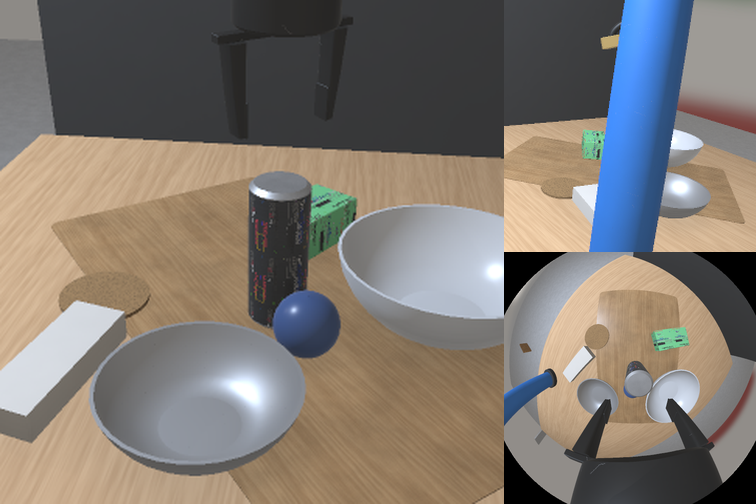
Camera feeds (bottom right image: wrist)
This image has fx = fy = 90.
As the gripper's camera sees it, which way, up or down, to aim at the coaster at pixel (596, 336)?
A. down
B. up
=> B
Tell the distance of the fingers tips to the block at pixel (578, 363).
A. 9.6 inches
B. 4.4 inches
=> A
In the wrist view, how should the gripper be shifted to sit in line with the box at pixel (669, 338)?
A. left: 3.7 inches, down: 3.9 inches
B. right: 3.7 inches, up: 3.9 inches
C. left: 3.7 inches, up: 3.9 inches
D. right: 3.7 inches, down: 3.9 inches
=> B
